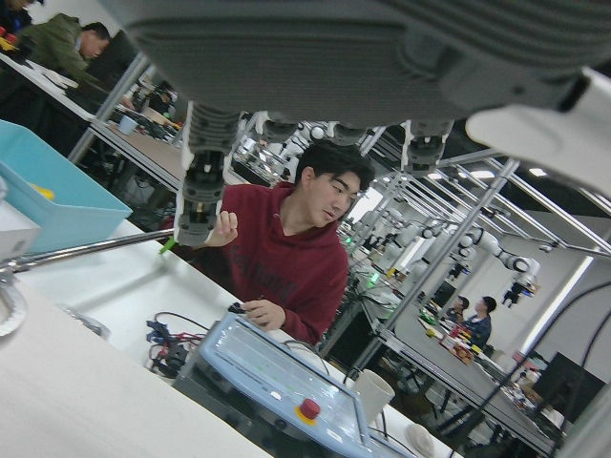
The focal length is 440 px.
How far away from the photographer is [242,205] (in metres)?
1.367

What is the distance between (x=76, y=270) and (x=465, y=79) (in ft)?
2.788

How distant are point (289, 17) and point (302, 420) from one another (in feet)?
2.029

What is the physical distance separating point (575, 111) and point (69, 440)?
1.375 feet

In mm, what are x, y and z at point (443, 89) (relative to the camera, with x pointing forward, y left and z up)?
(76, -24, 24)

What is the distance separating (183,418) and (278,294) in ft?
2.799

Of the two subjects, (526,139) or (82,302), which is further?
(82,302)

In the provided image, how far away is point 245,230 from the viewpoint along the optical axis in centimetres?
134.0

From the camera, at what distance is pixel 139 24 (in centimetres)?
7.3

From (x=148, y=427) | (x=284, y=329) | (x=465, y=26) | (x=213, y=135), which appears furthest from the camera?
(x=284, y=329)

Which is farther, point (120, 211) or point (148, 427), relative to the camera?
point (120, 211)

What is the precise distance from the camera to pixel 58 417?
372mm

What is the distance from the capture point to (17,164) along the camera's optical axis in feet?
3.054

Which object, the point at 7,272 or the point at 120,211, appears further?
the point at 120,211

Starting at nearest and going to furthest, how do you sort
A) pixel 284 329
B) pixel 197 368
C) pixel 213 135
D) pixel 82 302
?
pixel 213 135 → pixel 197 368 → pixel 82 302 → pixel 284 329

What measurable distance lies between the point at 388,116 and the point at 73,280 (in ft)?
2.596

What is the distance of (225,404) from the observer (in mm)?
592

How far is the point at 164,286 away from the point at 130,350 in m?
0.305

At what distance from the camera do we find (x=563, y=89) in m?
0.072

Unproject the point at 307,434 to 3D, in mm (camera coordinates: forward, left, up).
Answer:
(598, -1, -282)

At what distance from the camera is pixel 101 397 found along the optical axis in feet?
1.394

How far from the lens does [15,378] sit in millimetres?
379

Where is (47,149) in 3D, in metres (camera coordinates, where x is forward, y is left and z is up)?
(0.929, 0.548, 0.164)
